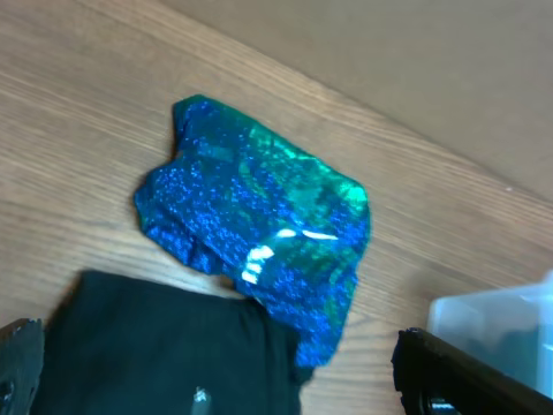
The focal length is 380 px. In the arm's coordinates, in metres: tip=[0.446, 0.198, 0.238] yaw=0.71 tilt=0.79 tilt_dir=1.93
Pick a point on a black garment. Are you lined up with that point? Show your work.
Black garment: pixel (157, 346)
Where the gripper would land, going straight down: (128, 322)
Error right in the image ≈ 0.023 m
Error up in the image ≈ -0.018 m
Image right, in the arm's axes = (cos(yaw), sin(yaw)) = (cos(0.71), sin(0.71)) = (0.758, 0.652)
Image up, in the arm's axes = (-sin(yaw), cos(yaw)) = (-0.652, 0.758)
Move = error right × image right + error up × image up = 0.023 × (0.758, 0.652) + (-0.018) × (-0.652, 0.758) = (0.029, 0.001) m
Goal = tip + move = (0.446, 0.198) + (0.029, 0.001) = (0.475, 0.199) m
Distance to move = √(0.029² + 0.001²) = 0.029 m
Lined up (within 0.02 m)? 0.029 ≥ 0.02, so no
